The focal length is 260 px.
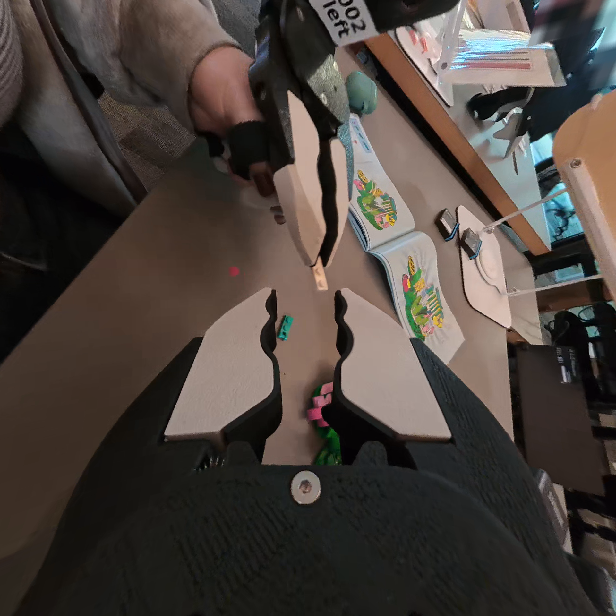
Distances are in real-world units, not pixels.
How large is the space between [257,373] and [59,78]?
0.261 metres

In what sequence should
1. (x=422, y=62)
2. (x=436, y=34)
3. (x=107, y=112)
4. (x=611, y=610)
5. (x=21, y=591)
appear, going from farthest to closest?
(x=107, y=112) > (x=436, y=34) > (x=422, y=62) > (x=611, y=610) > (x=21, y=591)

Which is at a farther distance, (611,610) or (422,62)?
(422,62)

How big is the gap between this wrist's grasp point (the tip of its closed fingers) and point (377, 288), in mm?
195

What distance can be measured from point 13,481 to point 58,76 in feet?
0.827

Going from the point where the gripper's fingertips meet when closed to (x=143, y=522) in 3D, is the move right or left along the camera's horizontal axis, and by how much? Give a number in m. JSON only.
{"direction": "left", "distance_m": 0.028}

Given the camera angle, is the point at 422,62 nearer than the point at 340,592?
No

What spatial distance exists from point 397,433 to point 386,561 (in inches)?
1.01

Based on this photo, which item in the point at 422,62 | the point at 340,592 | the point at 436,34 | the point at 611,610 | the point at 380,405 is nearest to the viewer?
the point at 340,592

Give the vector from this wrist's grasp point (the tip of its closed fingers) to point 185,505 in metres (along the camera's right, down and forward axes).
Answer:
(-0.022, 0.044, -0.097)

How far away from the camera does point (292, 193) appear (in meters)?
0.141

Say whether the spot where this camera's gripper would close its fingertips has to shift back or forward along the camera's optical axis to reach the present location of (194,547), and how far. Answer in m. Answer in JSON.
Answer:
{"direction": "back", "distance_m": 0.102}

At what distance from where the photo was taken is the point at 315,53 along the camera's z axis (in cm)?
15.6

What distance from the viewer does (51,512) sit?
0.132m

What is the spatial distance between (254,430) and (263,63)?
6.54 inches

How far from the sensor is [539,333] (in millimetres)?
593

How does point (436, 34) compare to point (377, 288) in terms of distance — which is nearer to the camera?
point (377, 288)

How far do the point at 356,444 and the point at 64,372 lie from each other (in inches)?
6.68

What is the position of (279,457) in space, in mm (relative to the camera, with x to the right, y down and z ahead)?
(-22, 117, 202)

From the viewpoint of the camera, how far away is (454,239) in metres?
0.471

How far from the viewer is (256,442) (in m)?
0.073

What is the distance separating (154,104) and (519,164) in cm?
89.3

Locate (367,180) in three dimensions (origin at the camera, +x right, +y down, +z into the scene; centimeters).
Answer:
(8.1, -17.6, 35.6)

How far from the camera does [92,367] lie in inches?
6.09

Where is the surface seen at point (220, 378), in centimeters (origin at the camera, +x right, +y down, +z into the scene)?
(-2.6, 2.1, 7.8)

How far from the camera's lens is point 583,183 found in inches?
14.35

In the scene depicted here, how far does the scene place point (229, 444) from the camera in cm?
6.1
